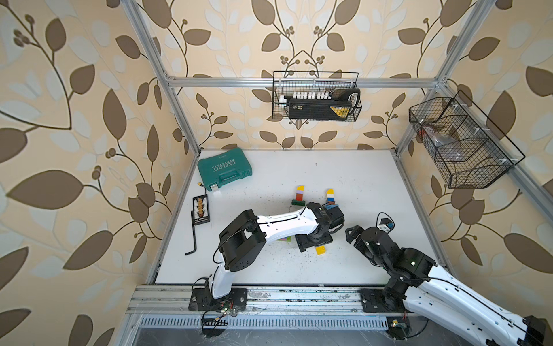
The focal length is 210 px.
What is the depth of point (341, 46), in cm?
83.3
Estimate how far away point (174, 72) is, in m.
0.919
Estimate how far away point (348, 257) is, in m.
0.852
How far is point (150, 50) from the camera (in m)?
0.821
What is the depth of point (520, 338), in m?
0.417
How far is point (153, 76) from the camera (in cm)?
88.4
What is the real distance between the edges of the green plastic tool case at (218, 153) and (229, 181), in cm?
17.3
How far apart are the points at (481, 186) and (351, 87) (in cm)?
59.2
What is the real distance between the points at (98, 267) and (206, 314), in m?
0.363
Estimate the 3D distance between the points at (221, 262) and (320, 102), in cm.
66.1
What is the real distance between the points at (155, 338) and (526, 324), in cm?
97.7
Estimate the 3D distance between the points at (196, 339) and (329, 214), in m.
0.592
